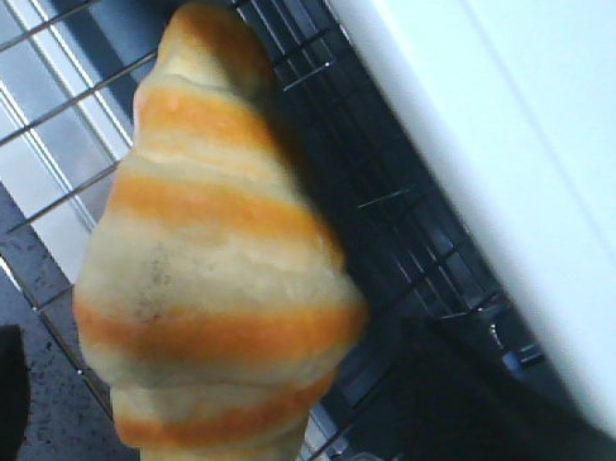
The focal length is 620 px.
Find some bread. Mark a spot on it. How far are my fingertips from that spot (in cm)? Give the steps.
Where the fingertips would meet: at (225, 368), depth ≈ 11.7 cm
Bread: at (220, 311), depth ≈ 14.6 cm
Ahead = object depth − fingertip depth = 14.6 − 11.7 = 2.9 cm
Right of the fingertips ≈ -0.1 cm
Down from the fingertips ≈ -0.6 cm
Distance = √(ahead² + right² + down²) = √(2.9² + (-0.1)² + (-0.6)²) = 3.0 cm
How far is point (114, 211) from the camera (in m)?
0.155
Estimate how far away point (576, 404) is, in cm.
8.3
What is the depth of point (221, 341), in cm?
14.6
